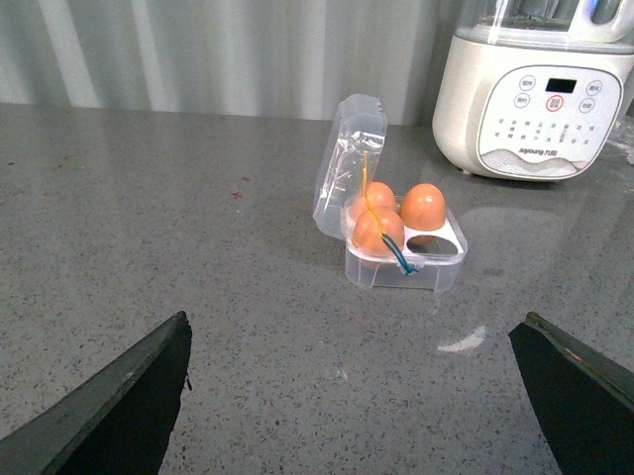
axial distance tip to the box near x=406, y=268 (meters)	0.177
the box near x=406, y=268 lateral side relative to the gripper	right
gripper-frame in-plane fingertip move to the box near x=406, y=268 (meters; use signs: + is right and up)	(0.061, -0.100)
